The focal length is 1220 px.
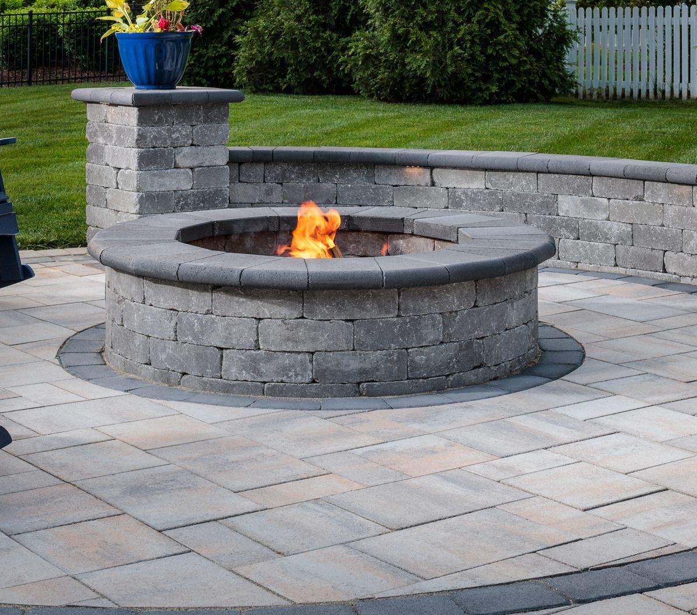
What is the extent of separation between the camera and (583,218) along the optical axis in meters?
7.82

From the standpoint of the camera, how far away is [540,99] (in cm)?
1310

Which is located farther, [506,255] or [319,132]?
[319,132]

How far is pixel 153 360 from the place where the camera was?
17.2ft

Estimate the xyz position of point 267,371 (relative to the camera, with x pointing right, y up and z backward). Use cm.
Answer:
(-33, -26, -501)

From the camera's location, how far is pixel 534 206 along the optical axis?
8.02 m

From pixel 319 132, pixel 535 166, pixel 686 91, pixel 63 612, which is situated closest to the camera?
pixel 63 612

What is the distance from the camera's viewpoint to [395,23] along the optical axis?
41.7 ft

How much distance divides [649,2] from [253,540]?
578 inches

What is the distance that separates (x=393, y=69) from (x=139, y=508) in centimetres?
982

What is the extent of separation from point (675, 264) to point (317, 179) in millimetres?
2630

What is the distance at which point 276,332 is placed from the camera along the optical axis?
4.98 metres

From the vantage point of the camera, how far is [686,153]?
9.53 metres

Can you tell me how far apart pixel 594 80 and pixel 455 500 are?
38.3ft

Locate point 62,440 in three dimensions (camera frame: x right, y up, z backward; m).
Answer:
(-1.03, -0.48, -4.42)

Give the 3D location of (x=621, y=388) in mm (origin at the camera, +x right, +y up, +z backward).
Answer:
(1144, -338, -5140)

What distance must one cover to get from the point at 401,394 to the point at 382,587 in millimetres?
1919

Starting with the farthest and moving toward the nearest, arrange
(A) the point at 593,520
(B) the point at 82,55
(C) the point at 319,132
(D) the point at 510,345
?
(B) the point at 82,55
(C) the point at 319,132
(D) the point at 510,345
(A) the point at 593,520

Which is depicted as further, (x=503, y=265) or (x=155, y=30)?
(x=155, y=30)

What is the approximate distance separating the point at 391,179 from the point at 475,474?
4635mm

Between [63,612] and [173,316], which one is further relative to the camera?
[173,316]

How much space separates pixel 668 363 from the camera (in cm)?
555

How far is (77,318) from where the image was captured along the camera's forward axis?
642cm
